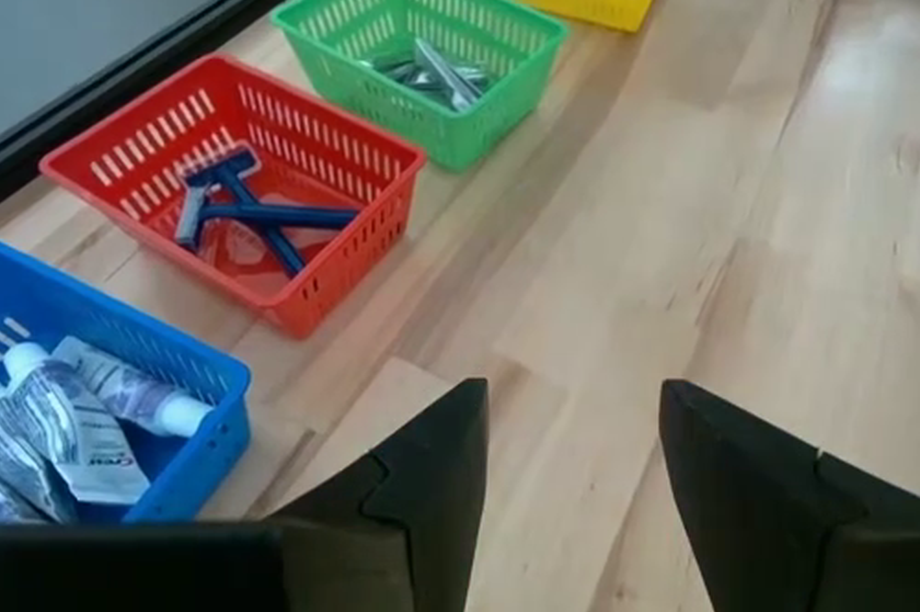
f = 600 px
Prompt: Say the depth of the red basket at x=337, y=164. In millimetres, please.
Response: Depth: 335 millimetres.

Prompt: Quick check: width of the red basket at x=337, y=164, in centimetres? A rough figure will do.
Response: The red basket at x=337, y=164: about 15 centimetres.

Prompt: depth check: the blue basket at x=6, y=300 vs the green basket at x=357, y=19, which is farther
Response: The green basket is deeper.

